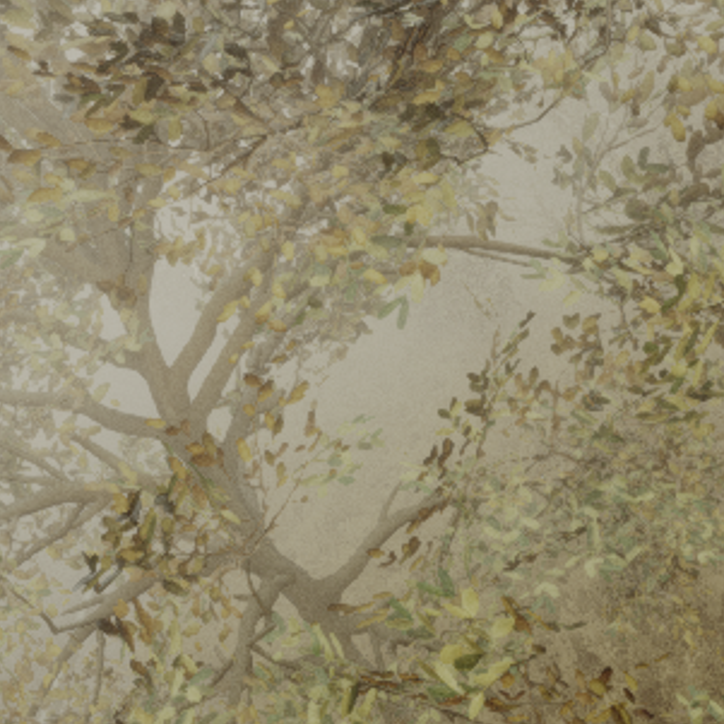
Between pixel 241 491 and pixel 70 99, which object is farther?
pixel 241 491

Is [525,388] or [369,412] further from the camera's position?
[369,412]

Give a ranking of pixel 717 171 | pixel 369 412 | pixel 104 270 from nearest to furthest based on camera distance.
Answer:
pixel 717 171, pixel 104 270, pixel 369 412

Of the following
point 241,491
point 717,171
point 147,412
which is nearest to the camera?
point 717,171

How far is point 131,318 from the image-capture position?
6483 mm

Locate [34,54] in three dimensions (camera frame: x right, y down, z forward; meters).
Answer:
(-1.90, -1.78, 4.41)

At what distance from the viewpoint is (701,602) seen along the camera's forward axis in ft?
29.5

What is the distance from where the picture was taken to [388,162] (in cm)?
350

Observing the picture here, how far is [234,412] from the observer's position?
8.24 meters

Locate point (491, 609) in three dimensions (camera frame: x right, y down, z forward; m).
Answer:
(1.10, 2.13, 6.60)

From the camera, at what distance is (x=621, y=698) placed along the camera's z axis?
776 centimetres

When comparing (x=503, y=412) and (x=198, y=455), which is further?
(x=503, y=412)

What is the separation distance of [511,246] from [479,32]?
7.85 ft

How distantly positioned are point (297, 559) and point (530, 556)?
8585 mm

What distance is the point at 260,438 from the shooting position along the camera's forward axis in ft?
70.4

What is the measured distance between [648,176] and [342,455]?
3210mm

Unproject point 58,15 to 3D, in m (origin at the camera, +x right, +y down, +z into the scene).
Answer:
(-1.73, -1.96, 4.33)

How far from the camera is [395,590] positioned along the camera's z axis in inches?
455

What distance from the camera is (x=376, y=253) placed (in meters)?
4.40

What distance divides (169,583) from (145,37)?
257 cm

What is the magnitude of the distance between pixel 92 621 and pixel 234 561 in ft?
7.32

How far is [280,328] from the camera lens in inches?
127

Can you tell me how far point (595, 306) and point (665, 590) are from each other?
1206 centimetres
